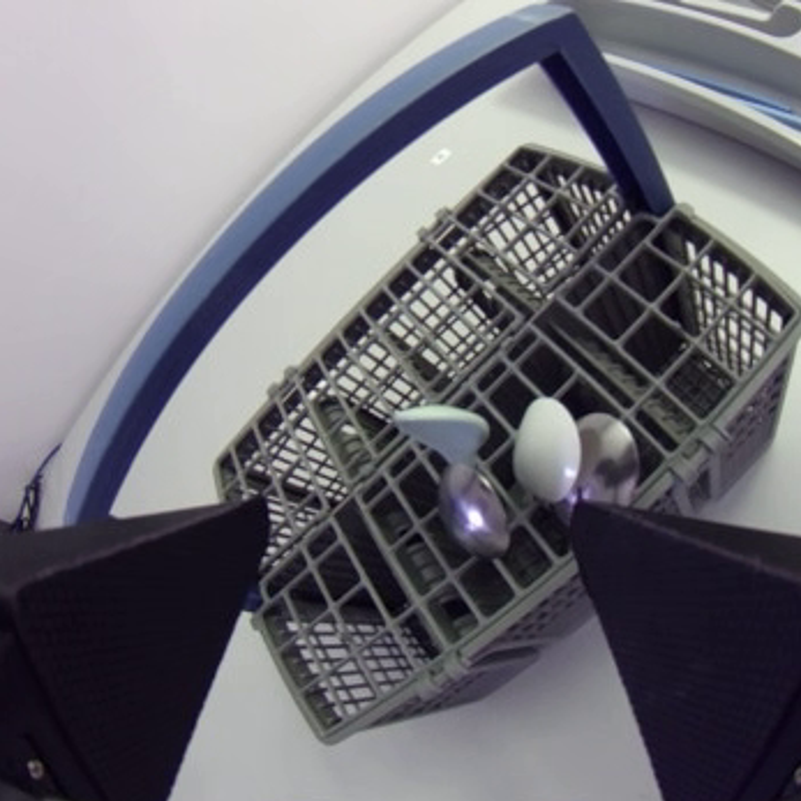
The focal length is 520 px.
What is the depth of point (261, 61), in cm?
54.7
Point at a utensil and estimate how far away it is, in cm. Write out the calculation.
Position in the image: (545, 448)
Opposite edges: (547, 398), (547, 502)
Size in the image = 502 - 398 = 104 px
True size ≈ 2.7 cm
Depth = focal length · true size / size in the image = 520 · 2.7 / 104 = 13.5 cm
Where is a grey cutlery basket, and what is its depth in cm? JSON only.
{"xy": [571, 298], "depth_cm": 16.8}
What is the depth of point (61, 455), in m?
0.690
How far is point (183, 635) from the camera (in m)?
0.069
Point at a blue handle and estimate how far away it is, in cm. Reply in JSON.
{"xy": [536, 35], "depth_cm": 10.1}
